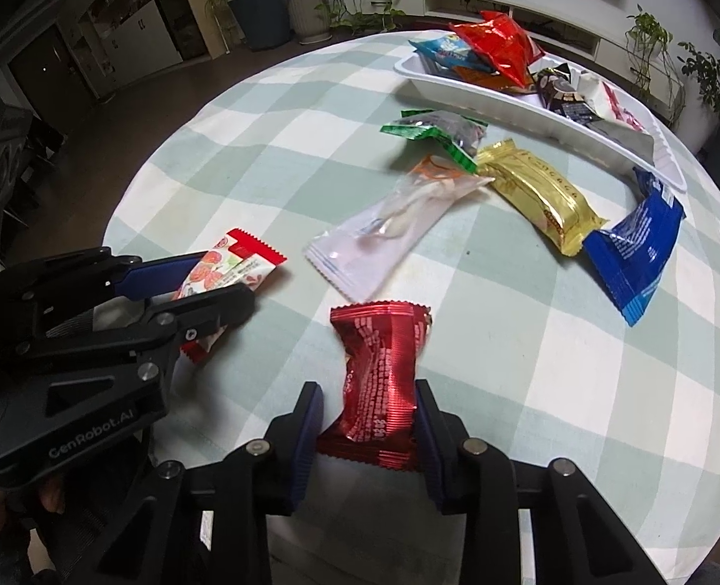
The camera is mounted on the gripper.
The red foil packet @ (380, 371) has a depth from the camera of 112 mm.
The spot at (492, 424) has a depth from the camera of 109 mm.
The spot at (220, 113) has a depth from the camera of 253 mm.
